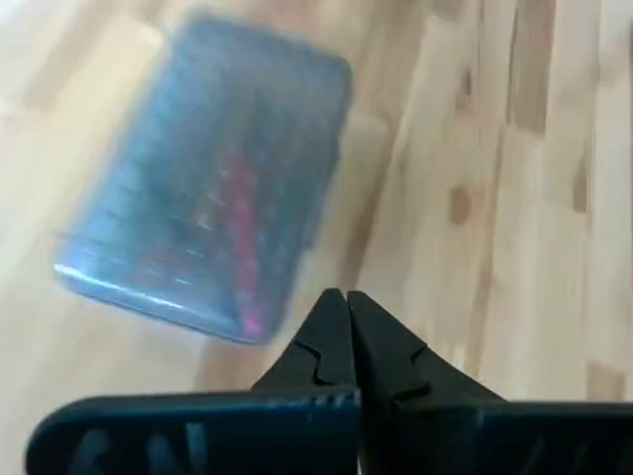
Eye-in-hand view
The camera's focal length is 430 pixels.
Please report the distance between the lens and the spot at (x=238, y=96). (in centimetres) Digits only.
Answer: 26.7
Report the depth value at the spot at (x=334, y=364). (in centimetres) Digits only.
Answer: 6.9
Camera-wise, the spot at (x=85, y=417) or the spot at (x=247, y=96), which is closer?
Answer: spot at (x=85, y=417)
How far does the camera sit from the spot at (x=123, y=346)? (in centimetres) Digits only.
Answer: 26.6
